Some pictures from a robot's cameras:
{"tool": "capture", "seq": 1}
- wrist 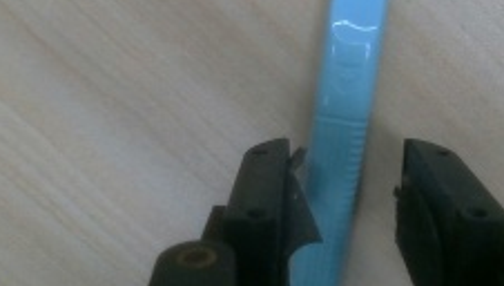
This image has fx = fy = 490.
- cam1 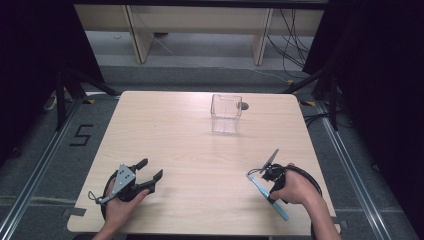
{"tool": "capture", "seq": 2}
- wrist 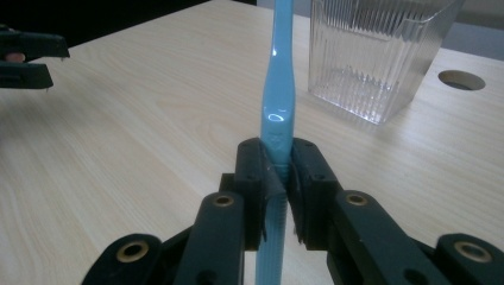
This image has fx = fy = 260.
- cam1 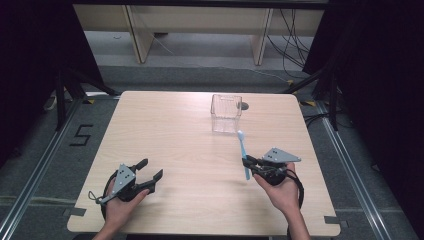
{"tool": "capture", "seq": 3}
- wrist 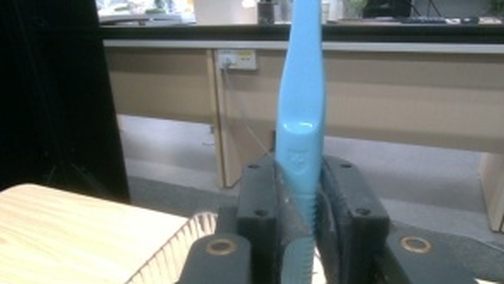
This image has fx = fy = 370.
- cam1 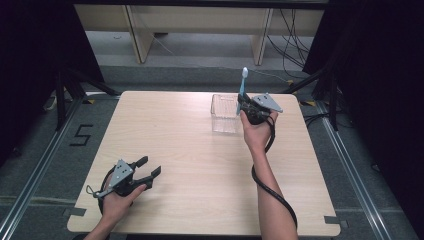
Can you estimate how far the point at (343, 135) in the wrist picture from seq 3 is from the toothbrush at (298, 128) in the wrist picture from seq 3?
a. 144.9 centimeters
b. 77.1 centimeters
a.
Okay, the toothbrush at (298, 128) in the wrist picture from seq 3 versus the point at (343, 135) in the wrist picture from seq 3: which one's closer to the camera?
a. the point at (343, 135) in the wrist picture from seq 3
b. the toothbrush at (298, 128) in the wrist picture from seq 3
b.
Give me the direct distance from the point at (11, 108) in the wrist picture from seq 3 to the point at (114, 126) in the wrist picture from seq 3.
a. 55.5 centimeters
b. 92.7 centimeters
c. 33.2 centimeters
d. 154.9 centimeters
c.
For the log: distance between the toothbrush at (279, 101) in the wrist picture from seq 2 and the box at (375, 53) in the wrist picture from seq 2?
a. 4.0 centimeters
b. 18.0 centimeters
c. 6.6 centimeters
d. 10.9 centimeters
b.
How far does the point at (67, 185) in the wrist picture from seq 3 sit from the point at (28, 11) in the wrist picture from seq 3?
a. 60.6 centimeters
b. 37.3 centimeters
a.
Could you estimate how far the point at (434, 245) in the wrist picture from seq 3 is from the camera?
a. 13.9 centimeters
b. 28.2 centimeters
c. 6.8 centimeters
c.
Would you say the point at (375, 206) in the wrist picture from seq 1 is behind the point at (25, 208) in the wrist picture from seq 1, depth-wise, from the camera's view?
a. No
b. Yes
a.
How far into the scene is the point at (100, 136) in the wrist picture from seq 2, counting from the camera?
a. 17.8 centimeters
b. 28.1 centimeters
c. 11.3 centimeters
b.
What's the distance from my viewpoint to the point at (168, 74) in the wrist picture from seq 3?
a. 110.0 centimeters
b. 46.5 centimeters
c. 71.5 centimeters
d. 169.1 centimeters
d.
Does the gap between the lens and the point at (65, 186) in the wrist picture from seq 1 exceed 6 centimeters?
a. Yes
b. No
a.
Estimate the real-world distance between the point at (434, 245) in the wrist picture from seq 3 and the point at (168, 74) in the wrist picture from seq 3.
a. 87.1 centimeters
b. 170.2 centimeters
b.
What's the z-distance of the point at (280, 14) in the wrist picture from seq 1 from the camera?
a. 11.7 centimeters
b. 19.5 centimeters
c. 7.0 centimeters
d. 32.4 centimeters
a.
